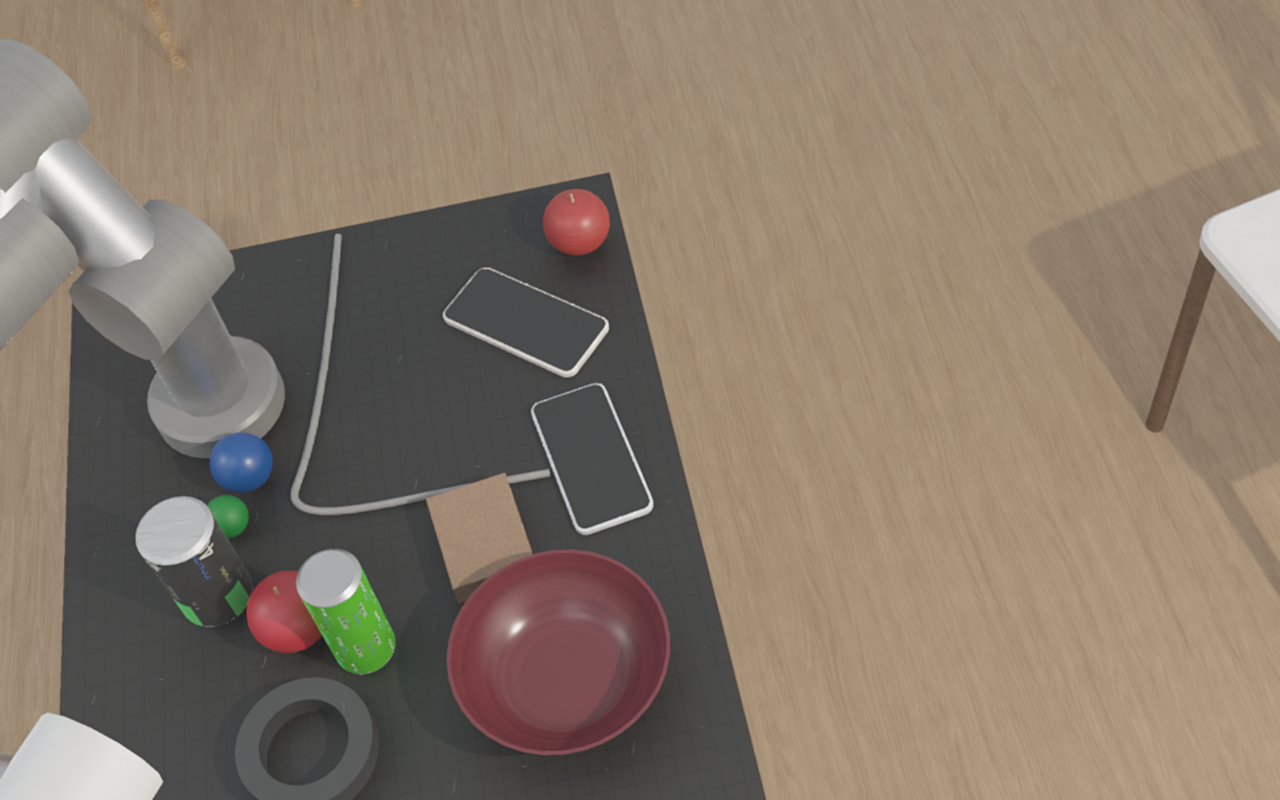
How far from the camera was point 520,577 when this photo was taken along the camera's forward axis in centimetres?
134.2

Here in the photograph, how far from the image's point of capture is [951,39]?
298.2 centimetres

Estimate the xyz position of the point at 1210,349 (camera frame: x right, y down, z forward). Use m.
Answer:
(0.924, -0.082, 2.518)

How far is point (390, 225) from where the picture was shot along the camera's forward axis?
5.402 feet

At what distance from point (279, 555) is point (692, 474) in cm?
112.6

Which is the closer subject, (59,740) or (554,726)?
(59,740)

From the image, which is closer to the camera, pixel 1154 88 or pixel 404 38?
pixel 1154 88

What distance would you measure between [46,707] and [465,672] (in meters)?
1.301

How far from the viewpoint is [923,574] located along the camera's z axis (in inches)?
91.83

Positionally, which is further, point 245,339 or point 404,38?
point 404,38

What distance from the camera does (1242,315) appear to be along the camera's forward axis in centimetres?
255.0

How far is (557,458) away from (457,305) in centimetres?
21.8

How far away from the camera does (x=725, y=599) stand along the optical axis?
7.673 ft

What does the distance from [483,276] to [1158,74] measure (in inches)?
70.00

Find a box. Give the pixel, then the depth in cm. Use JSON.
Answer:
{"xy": [478, 532], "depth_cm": 138.5}

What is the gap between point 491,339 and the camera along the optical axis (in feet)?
5.040

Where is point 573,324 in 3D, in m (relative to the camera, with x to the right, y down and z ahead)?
(-0.066, -0.075, 1.537)

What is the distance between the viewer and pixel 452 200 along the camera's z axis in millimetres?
2859
